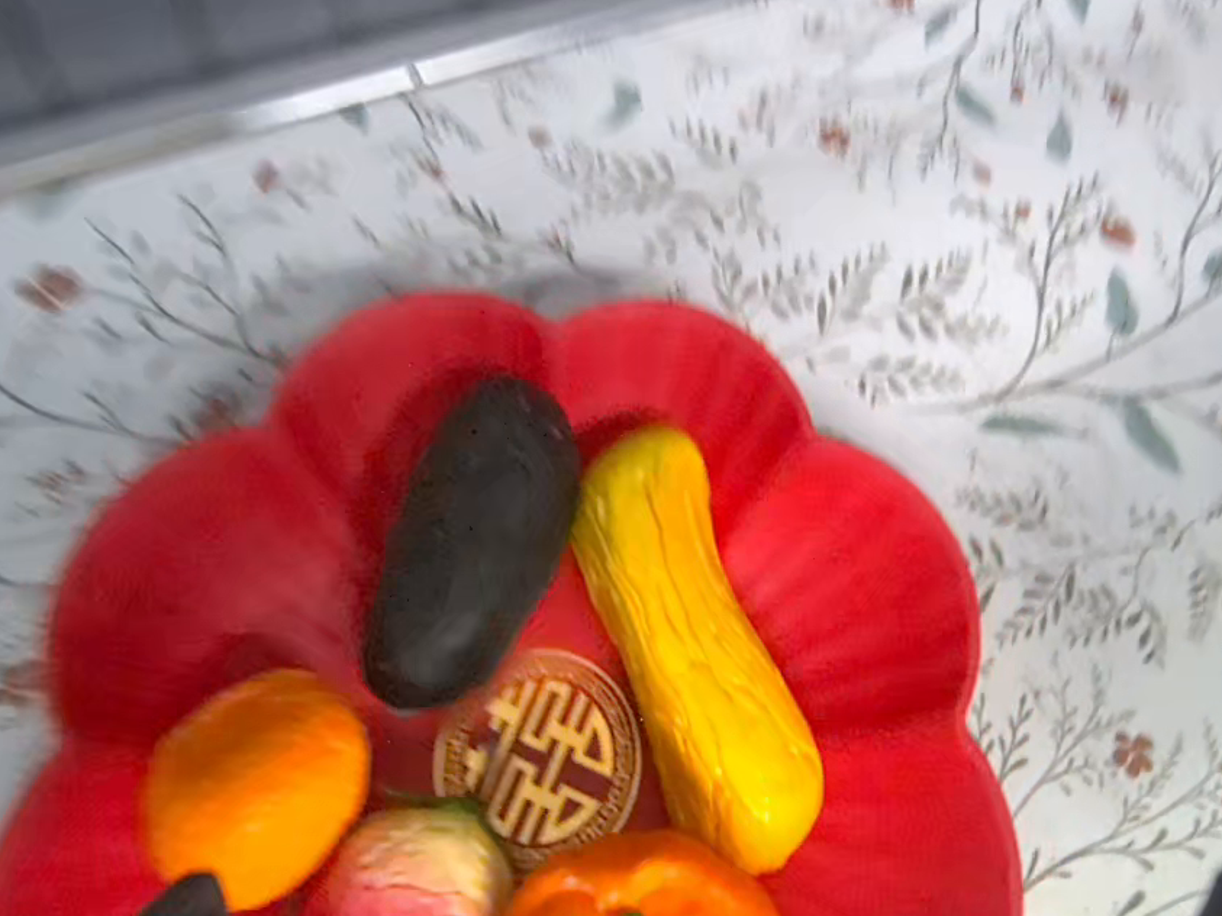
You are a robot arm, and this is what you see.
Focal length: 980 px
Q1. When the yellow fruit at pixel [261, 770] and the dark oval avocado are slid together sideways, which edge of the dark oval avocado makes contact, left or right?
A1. left

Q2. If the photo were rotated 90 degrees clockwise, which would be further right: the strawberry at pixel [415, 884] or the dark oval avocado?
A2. the dark oval avocado

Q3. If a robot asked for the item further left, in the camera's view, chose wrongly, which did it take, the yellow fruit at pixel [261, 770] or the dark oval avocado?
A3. the dark oval avocado

